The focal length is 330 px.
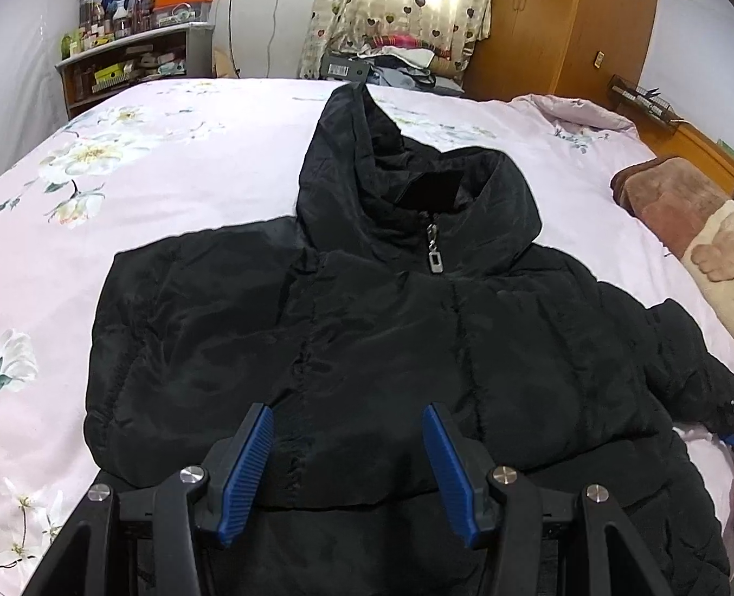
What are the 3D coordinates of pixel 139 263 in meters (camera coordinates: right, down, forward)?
(-0.150, -0.026, 0.184)

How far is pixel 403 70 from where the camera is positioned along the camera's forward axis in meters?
1.33

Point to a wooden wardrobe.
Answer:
[561, 21]

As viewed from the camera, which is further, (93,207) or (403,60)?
(403,60)

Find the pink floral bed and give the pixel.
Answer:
(26, 253)

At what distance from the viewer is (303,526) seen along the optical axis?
0.12m

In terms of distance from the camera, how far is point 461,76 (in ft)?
5.19

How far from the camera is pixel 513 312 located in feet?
0.76

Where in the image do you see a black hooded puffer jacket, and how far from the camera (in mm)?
(377, 339), 185 mm

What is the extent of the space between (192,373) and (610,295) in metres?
0.40

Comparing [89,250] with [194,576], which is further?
[89,250]

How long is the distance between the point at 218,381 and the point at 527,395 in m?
0.18

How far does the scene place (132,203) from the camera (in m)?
0.30

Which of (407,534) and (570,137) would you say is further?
(570,137)

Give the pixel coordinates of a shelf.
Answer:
[129,65]

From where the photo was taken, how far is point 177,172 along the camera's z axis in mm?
354

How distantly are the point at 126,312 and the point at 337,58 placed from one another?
167.0 cm

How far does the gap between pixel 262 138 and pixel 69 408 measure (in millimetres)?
448

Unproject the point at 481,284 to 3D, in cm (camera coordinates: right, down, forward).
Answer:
(9.0, -1.2, 25.0)

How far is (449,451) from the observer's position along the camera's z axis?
0.09 m

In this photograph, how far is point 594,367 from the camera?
0.21m

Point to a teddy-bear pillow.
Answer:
(731, 264)
